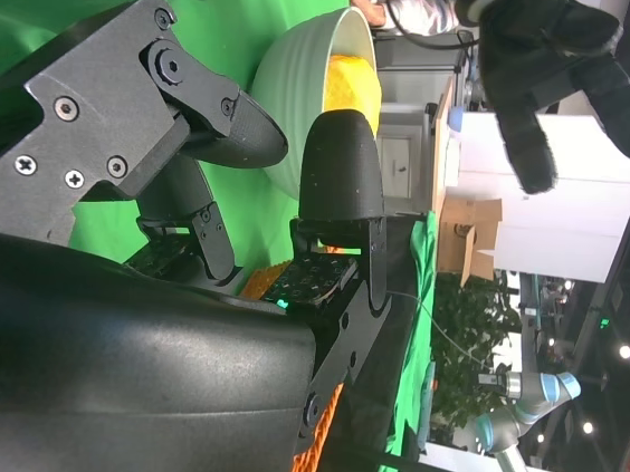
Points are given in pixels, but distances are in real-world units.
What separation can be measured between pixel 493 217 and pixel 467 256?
9.79 inches

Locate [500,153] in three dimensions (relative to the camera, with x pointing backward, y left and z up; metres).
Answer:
(-2.168, -0.940, 0.418)

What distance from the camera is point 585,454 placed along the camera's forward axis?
468.9cm

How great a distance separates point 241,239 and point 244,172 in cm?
6.4

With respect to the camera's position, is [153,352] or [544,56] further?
[544,56]

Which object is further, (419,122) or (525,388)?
(419,122)

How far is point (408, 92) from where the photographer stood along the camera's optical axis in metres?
2.192

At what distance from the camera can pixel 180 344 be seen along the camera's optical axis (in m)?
0.078

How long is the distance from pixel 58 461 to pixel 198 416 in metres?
0.024

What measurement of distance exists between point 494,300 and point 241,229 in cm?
423.3

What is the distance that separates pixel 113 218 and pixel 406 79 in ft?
6.980

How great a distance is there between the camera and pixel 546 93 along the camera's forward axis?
30.9 centimetres

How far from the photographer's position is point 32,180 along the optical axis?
8.2 centimetres

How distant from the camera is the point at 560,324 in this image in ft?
17.480

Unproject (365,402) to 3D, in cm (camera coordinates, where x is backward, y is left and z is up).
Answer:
(-95.4, -11.2, -36.6)

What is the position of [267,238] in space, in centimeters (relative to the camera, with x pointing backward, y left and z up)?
(-47.0, 5.1, -0.2)

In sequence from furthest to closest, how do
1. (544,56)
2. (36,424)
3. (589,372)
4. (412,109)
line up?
(589,372)
(412,109)
(544,56)
(36,424)

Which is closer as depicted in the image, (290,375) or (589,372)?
(290,375)

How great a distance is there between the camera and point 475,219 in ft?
7.416

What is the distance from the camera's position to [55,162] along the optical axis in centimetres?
8.6

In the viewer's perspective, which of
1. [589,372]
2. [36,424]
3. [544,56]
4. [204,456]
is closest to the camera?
[36,424]

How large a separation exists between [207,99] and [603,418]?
20.000 ft

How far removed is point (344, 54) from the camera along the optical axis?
44.1 cm
